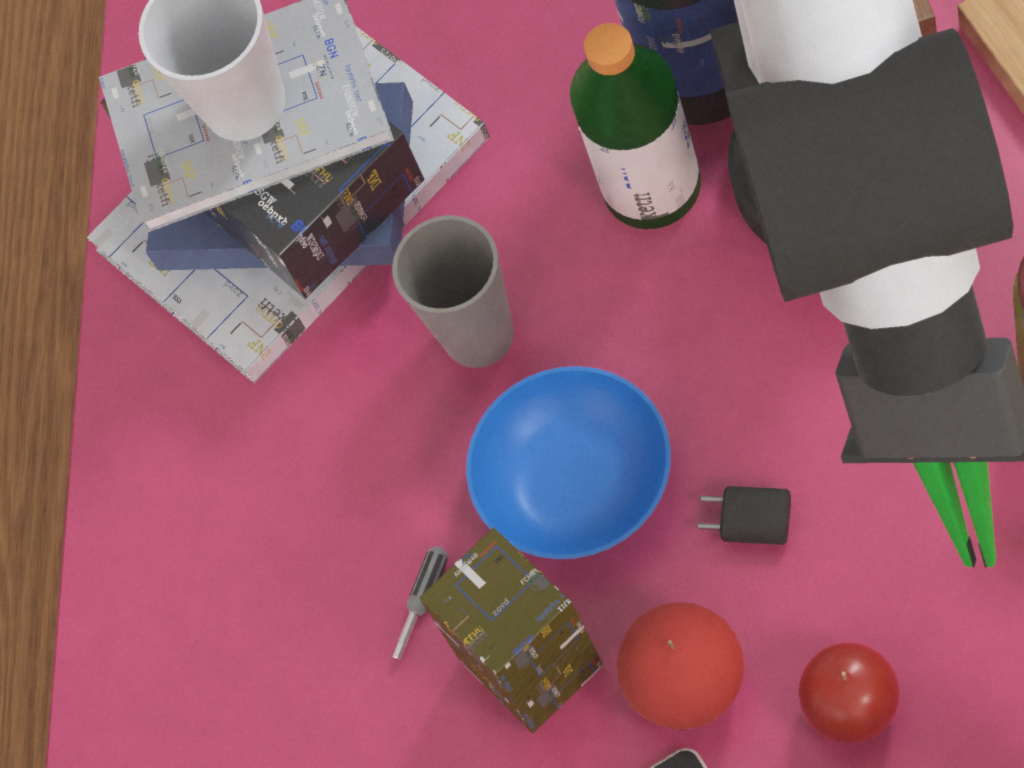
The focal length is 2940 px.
> What's the straight distance from the bottle at x=634, y=130 over to the charger at x=752, y=515?
Options: 0.26 m | 0.63 m | 0.40 m
0.26 m
> what is distance between the screwdriver at x=421, y=582 and the bowl at x=568, y=462
Options: 0.03 m | 0.06 m | 0.13 m
0.13 m
> Can you tell how far the bowl at x=568, y=462 is from the camera?
Options: 1.93 m | 0.57 m | 1.05 m | 0.31 m
1.93 m
> How far would I have to move to get from the spot at pixel x=311, y=585 to the spot at pixel x=484, y=601 in a straight line?
Options: 0.35 m | 0.20 m | 0.11 m
0.20 m
> How far back from the lens is the spot at pixel x=828, y=394?
Options: 1.92 m | 0.97 m | 0.49 m
1.92 m
> Distance of the bottle at x=634, y=130 from the lens?
Options: 1.87 m | 6.32 m | 3.44 m
1.87 m
> does the charger at x=752, y=515 exceed 0.79 m in distance from the camera
Options: Yes | No
Yes
> Estimate depth: the spot at pixel x=311, y=585.
Options: 1.94 m | 1.04 m
1.94 m
